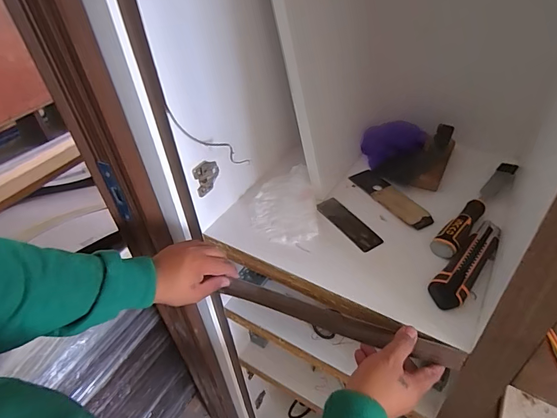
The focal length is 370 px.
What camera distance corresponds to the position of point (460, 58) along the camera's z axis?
0.67 metres

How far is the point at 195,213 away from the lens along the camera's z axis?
0.59 metres

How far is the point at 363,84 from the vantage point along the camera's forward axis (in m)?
0.67

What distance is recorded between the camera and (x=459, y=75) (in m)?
0.69

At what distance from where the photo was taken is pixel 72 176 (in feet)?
4.66

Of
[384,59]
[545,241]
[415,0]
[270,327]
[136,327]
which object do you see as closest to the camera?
[545,241]

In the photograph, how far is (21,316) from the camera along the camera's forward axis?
0.40 meters

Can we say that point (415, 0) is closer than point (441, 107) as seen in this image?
Yes

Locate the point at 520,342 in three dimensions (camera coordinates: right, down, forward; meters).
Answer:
(0.253, 0.139, 0.376)

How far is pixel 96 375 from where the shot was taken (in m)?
0.77

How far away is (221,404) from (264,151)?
79.5cm

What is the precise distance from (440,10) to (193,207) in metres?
0.52

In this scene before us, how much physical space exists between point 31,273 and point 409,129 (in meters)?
0.66

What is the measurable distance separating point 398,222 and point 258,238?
23.3cm

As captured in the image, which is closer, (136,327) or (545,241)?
(545,241)

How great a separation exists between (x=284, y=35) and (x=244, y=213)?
0.965ft

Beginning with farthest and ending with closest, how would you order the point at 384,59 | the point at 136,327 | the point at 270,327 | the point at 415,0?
the point at 136,327, the point at 270,327, the point at 384,59, the point at 415,0

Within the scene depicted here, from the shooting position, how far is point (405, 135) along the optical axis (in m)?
0.72

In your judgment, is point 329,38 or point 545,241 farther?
point 329,38

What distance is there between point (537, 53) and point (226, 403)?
115.1cm

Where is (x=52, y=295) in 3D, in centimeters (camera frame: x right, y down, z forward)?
(-25.2, 9.6, 41.7)

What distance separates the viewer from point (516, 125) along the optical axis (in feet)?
2.45

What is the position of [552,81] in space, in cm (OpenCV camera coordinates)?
(52.4, -24.4, 68.3)
